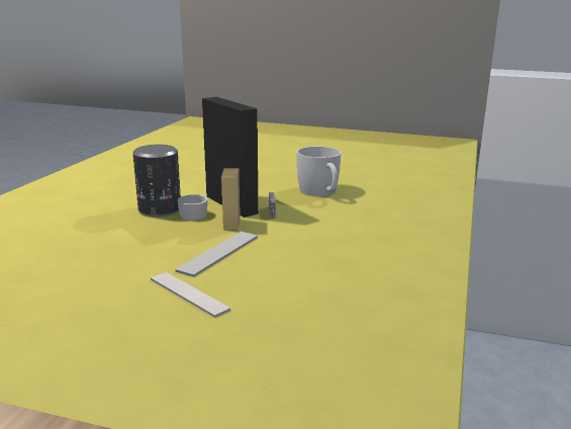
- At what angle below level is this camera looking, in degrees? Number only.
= 21
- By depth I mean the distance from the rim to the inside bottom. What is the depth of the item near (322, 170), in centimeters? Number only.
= 7.6
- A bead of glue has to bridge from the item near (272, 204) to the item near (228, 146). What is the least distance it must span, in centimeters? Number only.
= 2.0
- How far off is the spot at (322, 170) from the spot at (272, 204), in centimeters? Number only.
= 14.3
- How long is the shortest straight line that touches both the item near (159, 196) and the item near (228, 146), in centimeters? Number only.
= 6.4
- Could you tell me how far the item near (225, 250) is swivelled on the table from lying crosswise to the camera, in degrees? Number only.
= 59
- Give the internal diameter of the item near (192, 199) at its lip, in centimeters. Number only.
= 4.4
